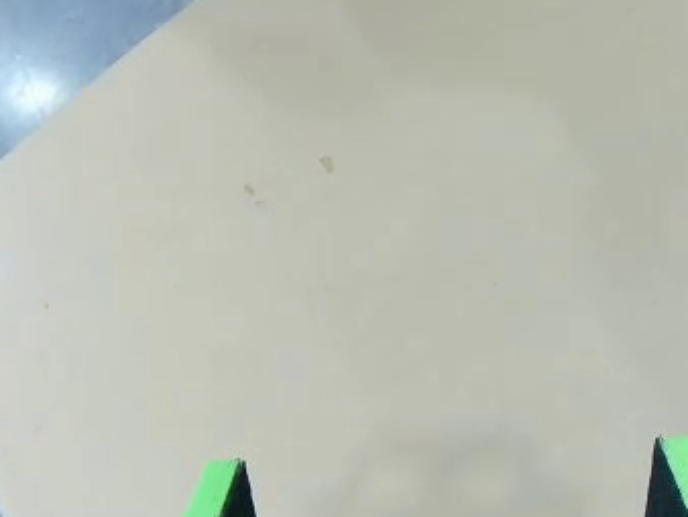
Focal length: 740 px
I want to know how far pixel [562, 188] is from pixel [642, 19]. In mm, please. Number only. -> 129
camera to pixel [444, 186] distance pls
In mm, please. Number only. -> 459
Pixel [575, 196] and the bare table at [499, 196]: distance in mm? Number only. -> 47
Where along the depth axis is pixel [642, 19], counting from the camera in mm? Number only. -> 439
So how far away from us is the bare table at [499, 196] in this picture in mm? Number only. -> 448
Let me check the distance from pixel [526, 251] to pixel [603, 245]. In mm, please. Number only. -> 47
